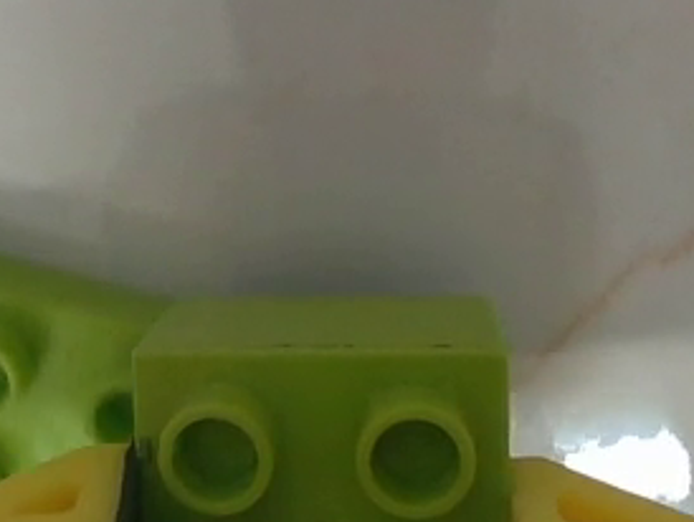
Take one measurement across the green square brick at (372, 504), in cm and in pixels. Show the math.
True size ≈ 3.0 cm
Opposite edges: (140, 504), (510, 504)
Apparent size = 510 - 140 = 370 px
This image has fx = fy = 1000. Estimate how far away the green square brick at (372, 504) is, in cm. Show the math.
Depth = focal length · true size / apparent size = 1000 · 3.0 / 370 = 8.1 cm
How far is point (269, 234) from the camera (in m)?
0.109
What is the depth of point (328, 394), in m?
0.080
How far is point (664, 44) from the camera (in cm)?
10.2
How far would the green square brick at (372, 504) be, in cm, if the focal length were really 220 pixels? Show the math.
Depth = focal length · true size / apparent size = 220 · 3.0 / 370 = 1.8 cm
